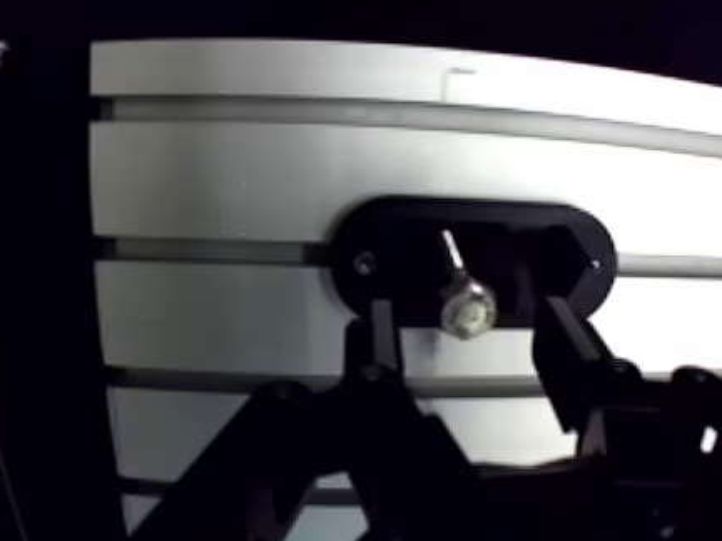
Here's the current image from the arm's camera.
Input: How far off is the black oval holder @ x=580, y=254 from whoever took this picture (metres)? Tell me briefly.
Output: Approximately 0.223 metres.
Input: Estimate the camera's range to the point at x=361, y=119. Measure in metres. Tell me briefly.
Output: 0.220 metres, roughly.
Input: Report the point-to-point distance between the point at x=132, y=221 and the point at x=567, y=309. Measure in metres. Tell me briefly.
Output: Best guess: 0.148 metres.
Input: How far would I have to move to get from the point at x=186, y=206 to the black oval holder @ x=580, y=254 in a straight line (metres)? Tell me briefly.
Output: Just about 0.141 metres.
